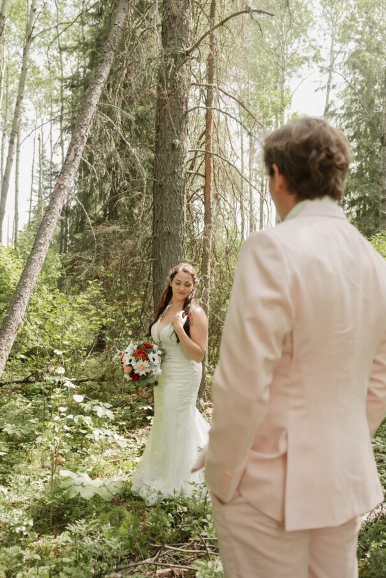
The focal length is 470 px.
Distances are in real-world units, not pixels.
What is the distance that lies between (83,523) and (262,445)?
94.3 inches

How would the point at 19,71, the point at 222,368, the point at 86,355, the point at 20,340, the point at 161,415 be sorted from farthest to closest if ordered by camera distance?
the point at 19,71 → the point at 86,355 → the point at 20,340 → the point at 161,415 → the point at 222,368

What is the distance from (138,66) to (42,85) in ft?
61.6

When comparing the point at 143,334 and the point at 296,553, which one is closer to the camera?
the point at 296,553

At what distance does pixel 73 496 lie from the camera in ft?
11.6

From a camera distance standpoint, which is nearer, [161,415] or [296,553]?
[296,553]

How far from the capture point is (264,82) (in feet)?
21.1

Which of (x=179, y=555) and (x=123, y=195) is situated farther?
(x=123, y=195)

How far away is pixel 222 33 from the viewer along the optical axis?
625cm

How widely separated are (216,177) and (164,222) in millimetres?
1354

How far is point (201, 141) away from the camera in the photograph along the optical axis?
23.4 ft

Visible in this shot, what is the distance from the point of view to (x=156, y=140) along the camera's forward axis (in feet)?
19.4

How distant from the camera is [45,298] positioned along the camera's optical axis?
686 cm

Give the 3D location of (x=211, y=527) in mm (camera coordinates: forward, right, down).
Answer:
(3270, 131, 1644)

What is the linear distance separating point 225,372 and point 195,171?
5.64 meters

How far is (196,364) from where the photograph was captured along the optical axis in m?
4.68

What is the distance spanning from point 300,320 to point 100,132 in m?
4.73

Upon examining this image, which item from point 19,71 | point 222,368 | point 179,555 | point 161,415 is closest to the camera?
point 222,368

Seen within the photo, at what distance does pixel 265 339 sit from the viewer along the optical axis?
1294 mm

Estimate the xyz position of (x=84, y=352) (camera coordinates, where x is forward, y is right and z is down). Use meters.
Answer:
(7.71, -1.77, 1.03)

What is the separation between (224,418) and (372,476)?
576mm

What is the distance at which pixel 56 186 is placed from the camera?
4.19 meters

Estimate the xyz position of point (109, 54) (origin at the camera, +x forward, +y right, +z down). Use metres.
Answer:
(4.53, -0.82, -2.29)
